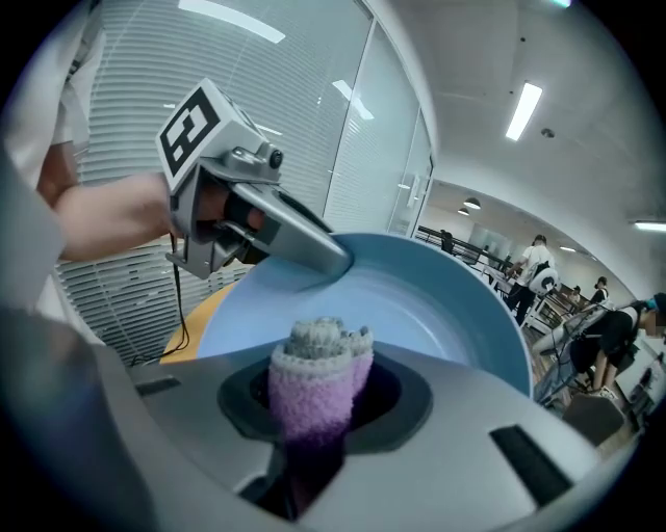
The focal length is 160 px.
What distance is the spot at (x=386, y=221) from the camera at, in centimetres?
159.0 centimetres
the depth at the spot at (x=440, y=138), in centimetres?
233.8 centimetres
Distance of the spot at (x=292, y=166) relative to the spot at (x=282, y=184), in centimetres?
8.7 centimetres
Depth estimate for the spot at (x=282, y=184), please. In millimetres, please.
585 millimetres
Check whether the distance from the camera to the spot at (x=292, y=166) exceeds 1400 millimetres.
no
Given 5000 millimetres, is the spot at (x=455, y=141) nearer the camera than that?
yes
